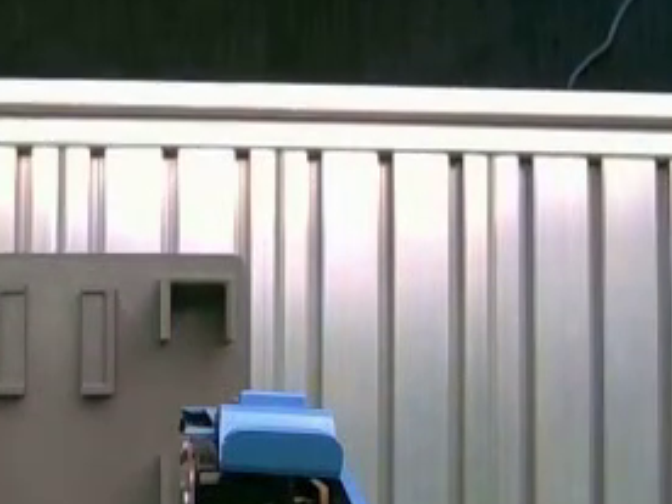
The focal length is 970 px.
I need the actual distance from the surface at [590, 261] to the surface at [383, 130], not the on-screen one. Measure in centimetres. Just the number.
13.7
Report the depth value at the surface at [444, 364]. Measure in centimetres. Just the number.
54.1
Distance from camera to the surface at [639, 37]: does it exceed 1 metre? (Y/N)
Y
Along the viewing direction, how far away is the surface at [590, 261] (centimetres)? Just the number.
56.4
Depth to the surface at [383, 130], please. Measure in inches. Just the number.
21.7
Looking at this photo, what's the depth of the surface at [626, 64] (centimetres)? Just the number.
148.2
